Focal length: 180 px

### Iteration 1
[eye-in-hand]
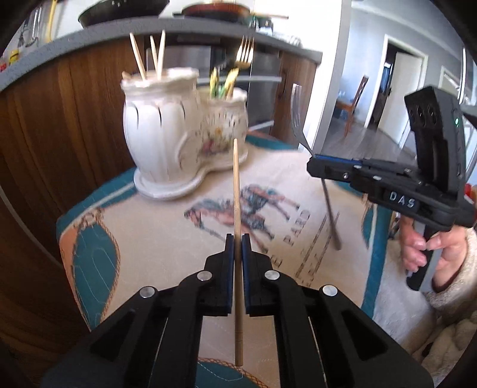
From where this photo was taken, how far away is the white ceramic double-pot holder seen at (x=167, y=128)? About 0.166 m.

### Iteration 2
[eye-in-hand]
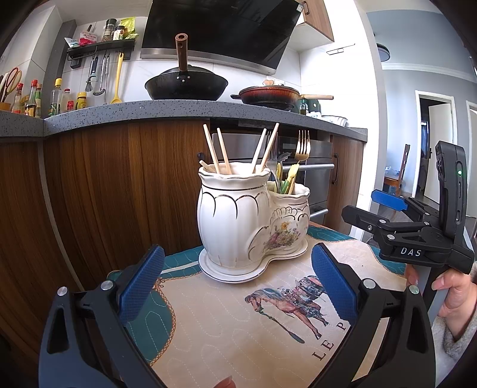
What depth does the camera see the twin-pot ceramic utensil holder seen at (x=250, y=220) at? About 0.194 m.
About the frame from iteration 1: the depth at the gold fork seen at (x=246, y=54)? About 0.250 m.
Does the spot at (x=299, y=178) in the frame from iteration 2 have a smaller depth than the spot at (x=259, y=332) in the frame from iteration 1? No.
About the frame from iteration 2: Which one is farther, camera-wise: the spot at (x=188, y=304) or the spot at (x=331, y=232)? The spot at (x=331, y=232).
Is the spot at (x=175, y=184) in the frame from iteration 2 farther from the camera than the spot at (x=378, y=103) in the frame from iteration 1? No.
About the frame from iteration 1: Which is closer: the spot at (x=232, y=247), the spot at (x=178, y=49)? The spot at (x=232, y=247).
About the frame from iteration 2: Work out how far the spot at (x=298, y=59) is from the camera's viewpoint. About 1.200 m.
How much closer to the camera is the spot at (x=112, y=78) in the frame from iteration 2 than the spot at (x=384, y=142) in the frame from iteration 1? 1.662 m.
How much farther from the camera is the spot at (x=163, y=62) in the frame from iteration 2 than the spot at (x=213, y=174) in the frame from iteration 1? 0.487 m.
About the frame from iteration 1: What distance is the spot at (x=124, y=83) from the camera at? About 0.141 m.
